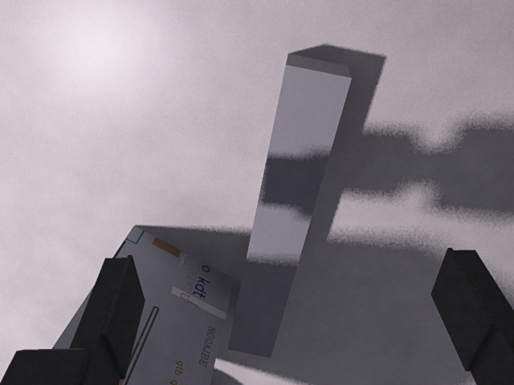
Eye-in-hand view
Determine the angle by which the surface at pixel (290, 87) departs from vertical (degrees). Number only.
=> 90
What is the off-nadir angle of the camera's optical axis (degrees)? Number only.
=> 30
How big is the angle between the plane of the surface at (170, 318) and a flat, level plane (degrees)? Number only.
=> 90
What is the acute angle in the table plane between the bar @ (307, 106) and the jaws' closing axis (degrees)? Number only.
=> 79
